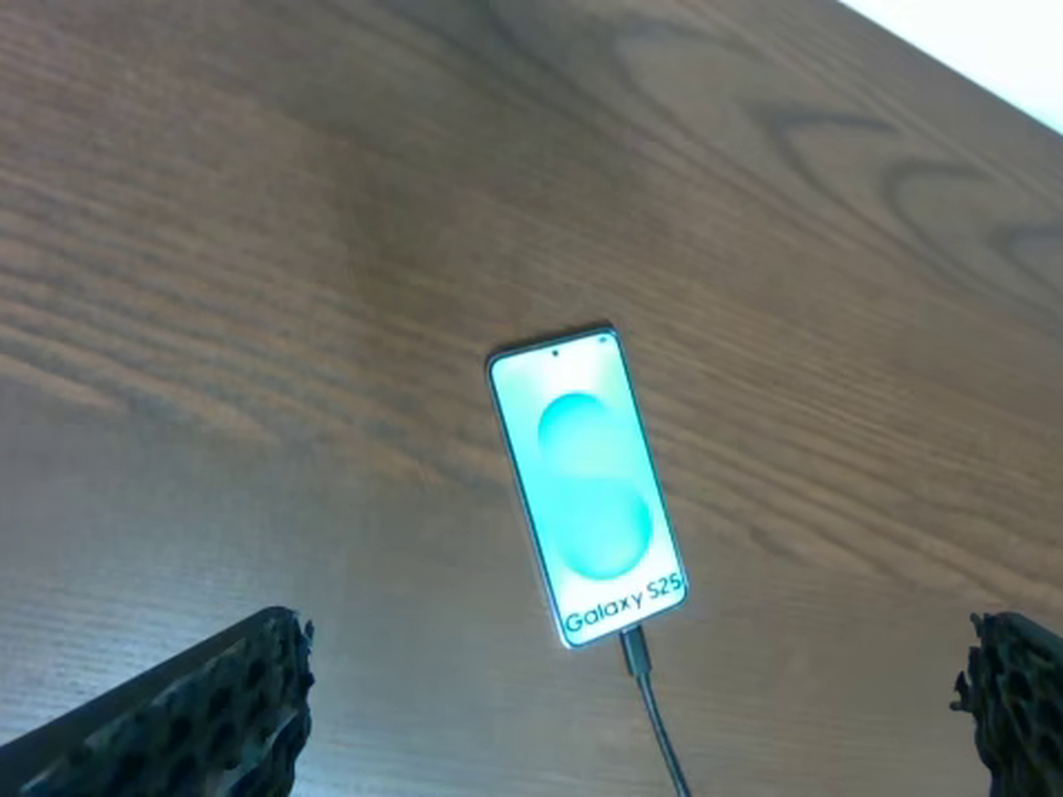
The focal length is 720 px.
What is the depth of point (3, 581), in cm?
26.7
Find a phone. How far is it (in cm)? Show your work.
Pixel: (559, 379)
Edges: (547, 340), (628, 625)
Span in pixels = sqrt((628 - 547)**2 + (625 - 340)**2) = 296 px
True span ~ 14.7 cm
Depth = focal length * true span / span in pixels = 720 * 14.7 / 296 = 35.8 cm
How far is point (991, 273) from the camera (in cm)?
49.7
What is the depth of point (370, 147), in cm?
33.4
